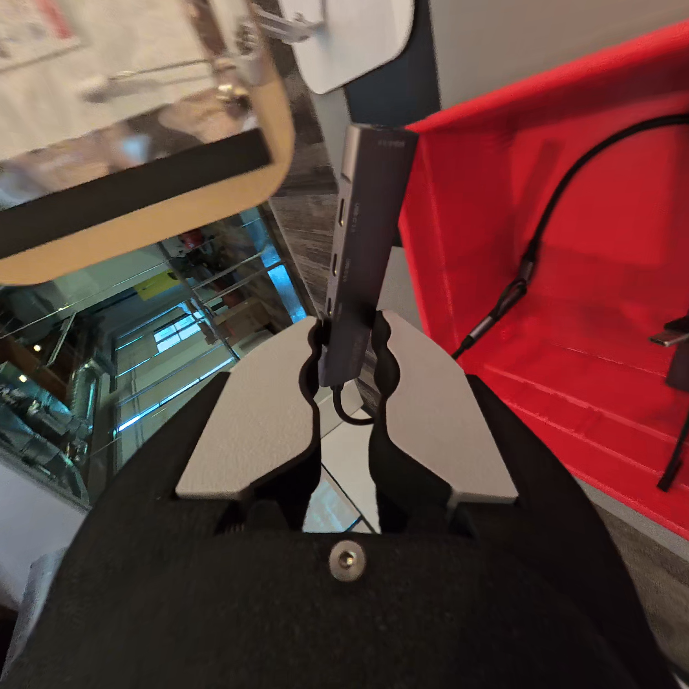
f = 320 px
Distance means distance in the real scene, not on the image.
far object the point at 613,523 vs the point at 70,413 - the point at 70,413
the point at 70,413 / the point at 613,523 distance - 4.96 m
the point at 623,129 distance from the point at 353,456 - 3.22 m
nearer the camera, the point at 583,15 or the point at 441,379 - the point at 441,379
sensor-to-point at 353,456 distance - 3.14 m
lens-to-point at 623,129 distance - 0.17 m
